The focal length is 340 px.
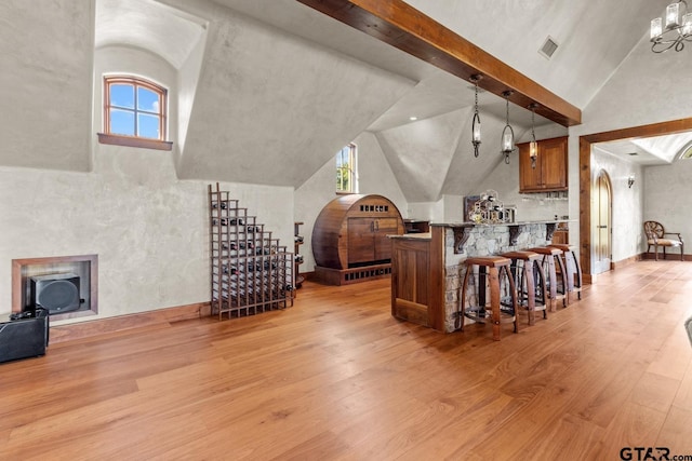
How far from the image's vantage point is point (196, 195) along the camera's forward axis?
3.96m

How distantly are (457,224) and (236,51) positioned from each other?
2.54 meters

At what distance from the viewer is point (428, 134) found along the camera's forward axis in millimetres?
6363

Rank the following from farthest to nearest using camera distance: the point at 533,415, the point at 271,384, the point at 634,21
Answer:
the point at 634,21
the point at 271,384
the point at 533,415

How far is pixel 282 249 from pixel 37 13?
3242mm

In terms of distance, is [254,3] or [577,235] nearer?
[254,3]

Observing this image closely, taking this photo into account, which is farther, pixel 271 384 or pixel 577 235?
pixel 577 235

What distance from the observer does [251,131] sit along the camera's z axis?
3.83 m

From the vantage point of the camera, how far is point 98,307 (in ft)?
11.0

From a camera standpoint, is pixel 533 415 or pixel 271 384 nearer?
pixel 533 415

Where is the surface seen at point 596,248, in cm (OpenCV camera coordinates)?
(446, 33, 611)

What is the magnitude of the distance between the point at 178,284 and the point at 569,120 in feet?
20.1

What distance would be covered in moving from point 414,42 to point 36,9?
107 inches

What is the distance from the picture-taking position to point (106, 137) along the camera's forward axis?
337 centimetres

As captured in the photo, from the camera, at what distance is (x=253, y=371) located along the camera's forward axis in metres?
2.46

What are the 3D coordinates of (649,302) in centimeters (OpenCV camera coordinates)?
(373, 89, 422)

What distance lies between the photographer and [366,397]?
2088 millimetres

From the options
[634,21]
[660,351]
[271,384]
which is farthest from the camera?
[634,21]

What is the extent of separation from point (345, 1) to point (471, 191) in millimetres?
6493

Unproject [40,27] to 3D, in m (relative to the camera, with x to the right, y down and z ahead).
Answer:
(-2.04, -1.36, 2.30)

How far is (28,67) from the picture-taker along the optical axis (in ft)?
8.02

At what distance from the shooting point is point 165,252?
12.3ft

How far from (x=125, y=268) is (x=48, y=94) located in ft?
5.46
